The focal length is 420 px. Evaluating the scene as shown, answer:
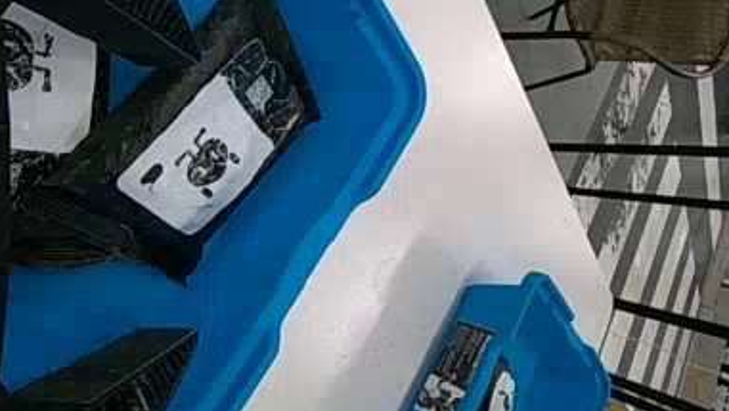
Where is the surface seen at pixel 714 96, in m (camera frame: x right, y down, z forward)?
(4.181, -1.307, 4.935)

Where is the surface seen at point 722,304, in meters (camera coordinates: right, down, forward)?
(4.586, 1.275, 5.355)

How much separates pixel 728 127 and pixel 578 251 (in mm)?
7260

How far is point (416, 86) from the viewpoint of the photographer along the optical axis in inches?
9.10

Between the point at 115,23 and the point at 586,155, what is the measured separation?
112.18 inches

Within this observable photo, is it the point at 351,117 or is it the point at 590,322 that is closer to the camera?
the point at 351,117

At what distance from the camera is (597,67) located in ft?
8.34

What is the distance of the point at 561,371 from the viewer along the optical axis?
1.812 feet

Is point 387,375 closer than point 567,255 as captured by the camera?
Yes

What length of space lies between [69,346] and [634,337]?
4.58 m

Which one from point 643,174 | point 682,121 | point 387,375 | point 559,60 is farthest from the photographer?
point 682,121

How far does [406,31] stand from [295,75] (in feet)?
0.48

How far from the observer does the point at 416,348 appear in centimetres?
38.5

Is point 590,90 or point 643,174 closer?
point 590,90

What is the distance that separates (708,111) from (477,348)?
237.49 inches

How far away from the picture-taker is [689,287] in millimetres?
5122

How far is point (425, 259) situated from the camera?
37.9 centimetres

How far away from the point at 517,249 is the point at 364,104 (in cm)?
33.0

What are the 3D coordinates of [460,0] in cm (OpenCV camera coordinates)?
(8.7, -18.6, 37.1)

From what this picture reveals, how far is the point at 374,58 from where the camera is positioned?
0.22 meters

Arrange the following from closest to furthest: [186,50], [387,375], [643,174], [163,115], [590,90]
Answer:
[186,50] → [163,115] → [387,375] → [590,90] → [643,174]

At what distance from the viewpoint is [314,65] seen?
0.797 feet

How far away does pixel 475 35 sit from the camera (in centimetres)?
39.1
